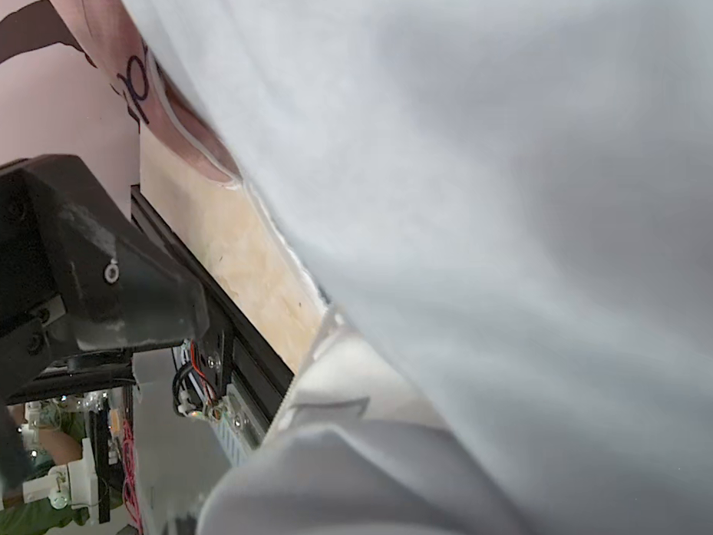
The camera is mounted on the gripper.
(1) Roughly how far is the surface at (44,230) from the surface at (73,292) in the actual scene?
Solution: Approximately 2.2 centimeters.
(2) Find the depth of the surface at (27,348).
Solution: Approximately 15.3 centimeters.
(3) The surface at (195,331) vs the surface at (73,292): is the first one farther from the camera? True or false?
Solution: False.
(4) Depth-wise, which is further back, the surface at (60,95) or the surface at (11,375)?
Solution: The surface at (60,95).
(5) Estimate how far from the lens the surface at (217,394) is.
Solution: Approximately 44.1 centimeters.
